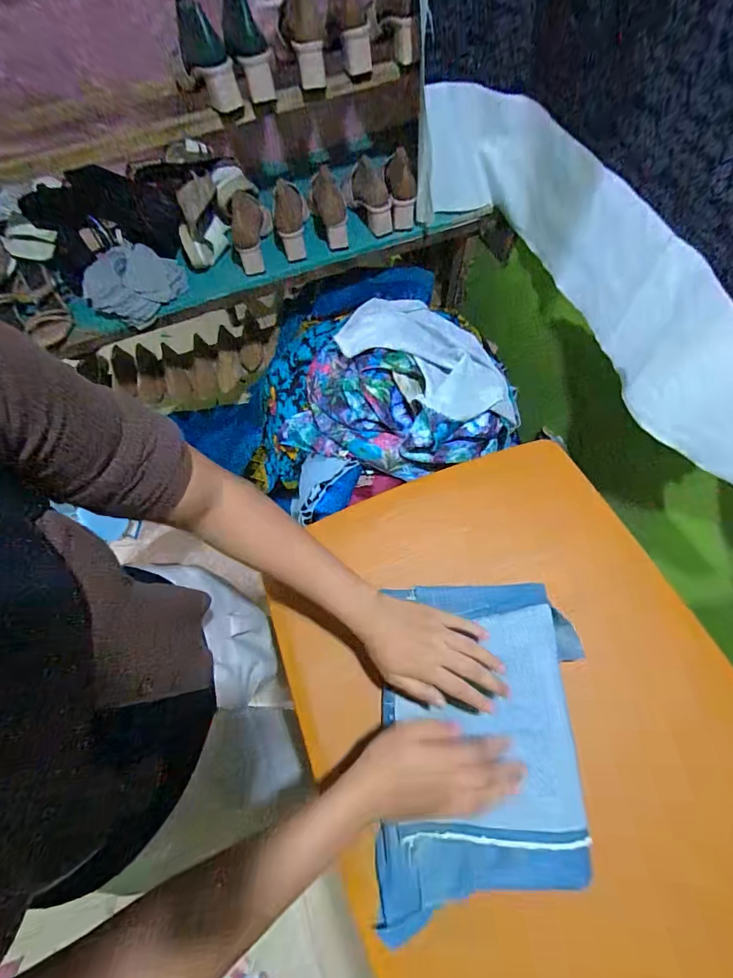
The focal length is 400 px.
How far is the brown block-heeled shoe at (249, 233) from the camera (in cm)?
89.0
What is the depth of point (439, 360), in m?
0.690
